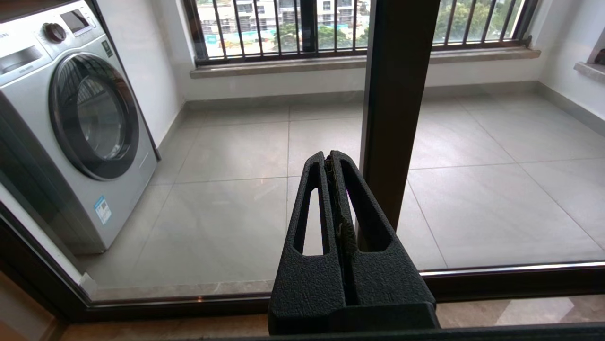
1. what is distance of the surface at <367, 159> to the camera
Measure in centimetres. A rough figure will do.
54 cm.
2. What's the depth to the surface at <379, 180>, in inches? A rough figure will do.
22 in.
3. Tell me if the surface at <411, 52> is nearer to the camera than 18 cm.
No.
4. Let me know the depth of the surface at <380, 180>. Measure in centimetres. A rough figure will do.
55 cm.
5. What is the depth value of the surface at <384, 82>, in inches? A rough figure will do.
17 in.
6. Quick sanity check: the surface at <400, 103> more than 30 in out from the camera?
No.
